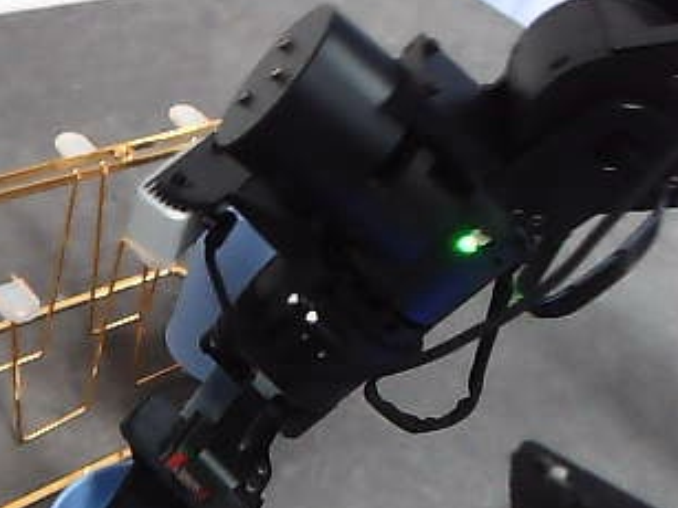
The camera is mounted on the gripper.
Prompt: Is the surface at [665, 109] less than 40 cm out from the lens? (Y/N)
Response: Y

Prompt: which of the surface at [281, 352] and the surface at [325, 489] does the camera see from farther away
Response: the surface at [325, 489]

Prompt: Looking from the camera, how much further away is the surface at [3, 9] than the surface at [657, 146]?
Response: 56.9 cm

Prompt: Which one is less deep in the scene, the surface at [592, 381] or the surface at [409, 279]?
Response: the surface at [409, 279]

